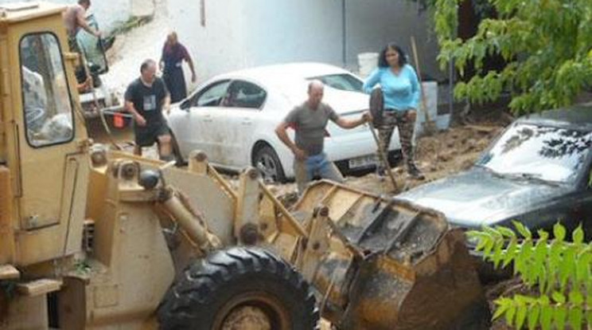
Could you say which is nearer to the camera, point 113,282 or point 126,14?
point 113,282

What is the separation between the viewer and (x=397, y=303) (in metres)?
8.49

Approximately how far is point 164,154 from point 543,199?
237 inches

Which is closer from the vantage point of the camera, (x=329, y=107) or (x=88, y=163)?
(x=88, y=163)

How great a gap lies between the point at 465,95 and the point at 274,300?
14.8ft

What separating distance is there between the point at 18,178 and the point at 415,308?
133 inches

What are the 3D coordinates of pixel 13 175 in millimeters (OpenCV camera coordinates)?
(-1555, 59, 6402)

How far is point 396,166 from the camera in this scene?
51.9 ft

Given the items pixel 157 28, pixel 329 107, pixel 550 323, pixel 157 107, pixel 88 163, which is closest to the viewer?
pixel 550 323

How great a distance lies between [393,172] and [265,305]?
753cm

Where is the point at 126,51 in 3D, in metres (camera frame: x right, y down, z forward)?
(-3.47, -2.33, 23.92)

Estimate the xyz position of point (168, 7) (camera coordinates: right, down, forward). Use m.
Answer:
(-2.51, -3.09, 22.91)

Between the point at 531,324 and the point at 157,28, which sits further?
the point at 157,28

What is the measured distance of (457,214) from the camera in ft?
33.6

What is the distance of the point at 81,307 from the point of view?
7.17 metres

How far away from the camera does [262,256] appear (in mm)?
7512

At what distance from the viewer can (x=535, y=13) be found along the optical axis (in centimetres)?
993

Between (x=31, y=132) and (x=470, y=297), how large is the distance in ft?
12.9

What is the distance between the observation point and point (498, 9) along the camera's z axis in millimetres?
10805

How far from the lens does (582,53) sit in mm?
9727

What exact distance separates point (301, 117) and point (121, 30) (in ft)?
42.8

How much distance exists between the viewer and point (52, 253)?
21.9 feet

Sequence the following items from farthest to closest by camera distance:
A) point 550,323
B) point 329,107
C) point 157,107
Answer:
point 157,107, point 329,107, point 550,323
